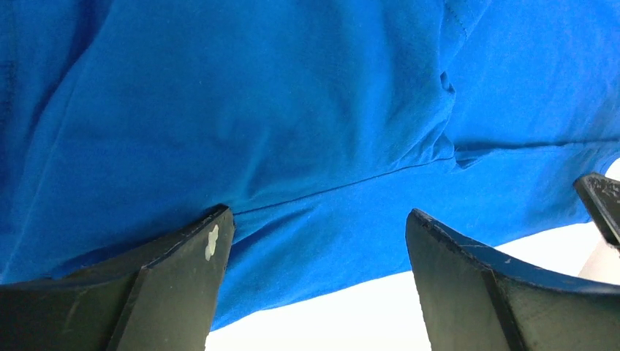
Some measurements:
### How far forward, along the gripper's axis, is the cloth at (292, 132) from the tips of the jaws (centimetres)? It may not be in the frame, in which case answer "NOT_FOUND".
2.7

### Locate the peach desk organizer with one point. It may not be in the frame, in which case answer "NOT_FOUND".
NOT_FOUND

